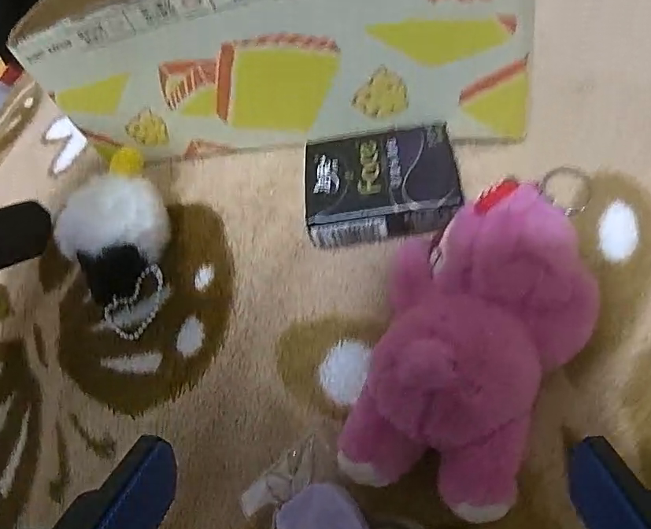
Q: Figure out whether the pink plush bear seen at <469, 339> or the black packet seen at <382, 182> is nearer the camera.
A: The pink plush bear is closest.
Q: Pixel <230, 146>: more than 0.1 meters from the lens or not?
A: yep
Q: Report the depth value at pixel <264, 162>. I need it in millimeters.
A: Depth: 247 millimeters.
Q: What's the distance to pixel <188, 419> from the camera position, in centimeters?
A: It's about 20.1 centimeters away.
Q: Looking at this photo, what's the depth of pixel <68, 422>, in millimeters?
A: I'd estimate 222 millimeters.
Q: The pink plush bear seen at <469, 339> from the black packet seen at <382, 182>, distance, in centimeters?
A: It comes to 8.1 centimeters.
